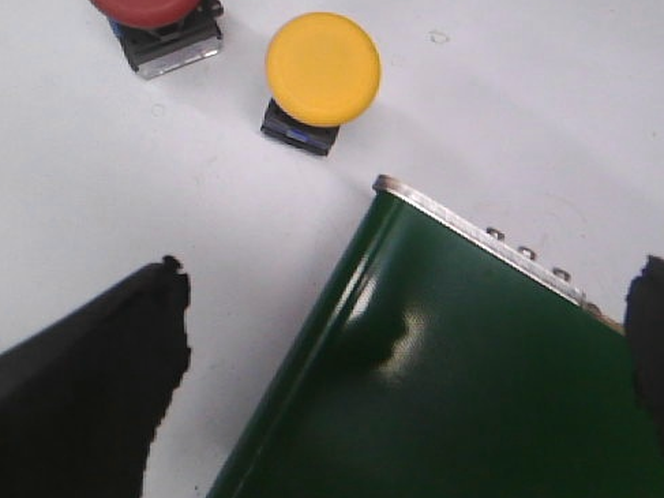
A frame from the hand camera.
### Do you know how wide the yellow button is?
About 3.7 centimetres across.

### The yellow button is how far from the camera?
Estimated at 22.0 centimetres.

